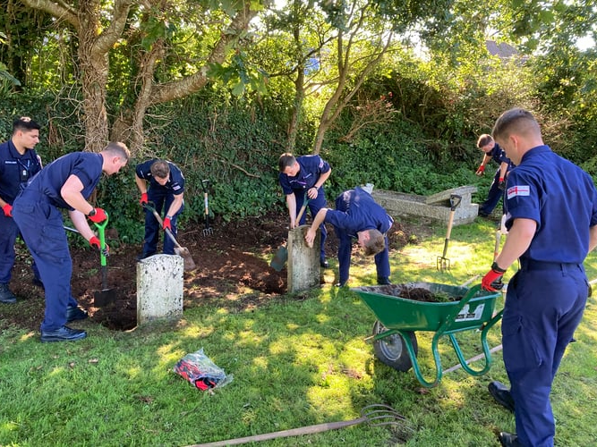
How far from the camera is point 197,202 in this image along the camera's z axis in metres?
7.72

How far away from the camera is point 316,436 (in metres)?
2.82

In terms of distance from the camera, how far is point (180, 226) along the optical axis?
7395 mm

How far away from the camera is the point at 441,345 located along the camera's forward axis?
161 inches

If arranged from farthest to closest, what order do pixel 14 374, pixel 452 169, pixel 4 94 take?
pixel 452 169 → pixel 4 94 → pixel 14 374

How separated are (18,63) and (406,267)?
6.64 meters

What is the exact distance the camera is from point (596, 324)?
456 centimetres

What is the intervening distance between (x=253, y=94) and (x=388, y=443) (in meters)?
7.36

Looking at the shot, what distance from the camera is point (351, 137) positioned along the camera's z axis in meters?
10.8

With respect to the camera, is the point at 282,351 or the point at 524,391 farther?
the point at 282,351

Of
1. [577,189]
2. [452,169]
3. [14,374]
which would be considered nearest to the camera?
[577,189]

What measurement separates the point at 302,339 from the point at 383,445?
1479 millimetres

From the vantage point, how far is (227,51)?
3.24 meters

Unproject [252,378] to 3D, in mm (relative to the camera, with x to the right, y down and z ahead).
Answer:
(-375, 1278, 3433)

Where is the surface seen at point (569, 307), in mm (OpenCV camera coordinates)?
(1548, 478, 2394)

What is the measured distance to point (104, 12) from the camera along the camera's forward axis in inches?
255

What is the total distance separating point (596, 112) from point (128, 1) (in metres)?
13.5

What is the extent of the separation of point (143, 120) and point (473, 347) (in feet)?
19.3

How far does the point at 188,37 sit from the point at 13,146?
3752 millimetres

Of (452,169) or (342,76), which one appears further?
(452,169)

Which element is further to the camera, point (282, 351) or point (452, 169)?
point (452, 169)

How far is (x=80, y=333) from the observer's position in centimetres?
402

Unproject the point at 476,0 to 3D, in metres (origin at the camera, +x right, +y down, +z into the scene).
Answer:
(3.00, -3.76, 7.05)
